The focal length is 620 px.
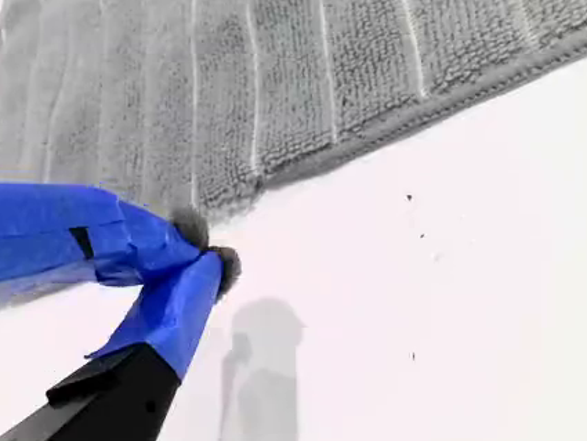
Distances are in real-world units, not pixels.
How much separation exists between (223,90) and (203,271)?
0.077m

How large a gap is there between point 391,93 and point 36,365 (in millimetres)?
142

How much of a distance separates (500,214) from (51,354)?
0.145 m

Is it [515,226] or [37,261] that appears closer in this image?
[37,261]

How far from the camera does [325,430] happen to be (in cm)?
13.6

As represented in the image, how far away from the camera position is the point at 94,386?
0.091 metres

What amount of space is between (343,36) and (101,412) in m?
0.114

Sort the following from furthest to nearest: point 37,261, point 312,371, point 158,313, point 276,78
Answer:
1. point 276,78
2. point 312,371
3. point 158,313
4. point 37,261

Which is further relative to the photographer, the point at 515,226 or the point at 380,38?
the point at 380,38

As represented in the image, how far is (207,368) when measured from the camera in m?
0.160

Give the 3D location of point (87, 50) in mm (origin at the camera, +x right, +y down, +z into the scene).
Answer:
(-81, -67, 239)

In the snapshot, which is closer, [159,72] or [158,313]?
[158,313]

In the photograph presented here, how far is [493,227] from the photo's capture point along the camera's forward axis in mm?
126

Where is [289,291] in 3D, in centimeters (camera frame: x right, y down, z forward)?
(-0.1, 1.7, 15.1)

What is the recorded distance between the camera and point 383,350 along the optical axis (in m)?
0.133

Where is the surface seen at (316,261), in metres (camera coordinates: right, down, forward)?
(0.006, 0.010, 0.149)

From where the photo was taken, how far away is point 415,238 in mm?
136

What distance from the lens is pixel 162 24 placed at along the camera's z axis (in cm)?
21.3

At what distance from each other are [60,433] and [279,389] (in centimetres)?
7.3

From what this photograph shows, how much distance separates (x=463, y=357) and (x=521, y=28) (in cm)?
6.9

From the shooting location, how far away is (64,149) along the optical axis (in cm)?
22.7

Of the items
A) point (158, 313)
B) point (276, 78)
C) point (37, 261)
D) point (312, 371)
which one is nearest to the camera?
point (37, 261)

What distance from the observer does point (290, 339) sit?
14.8cm
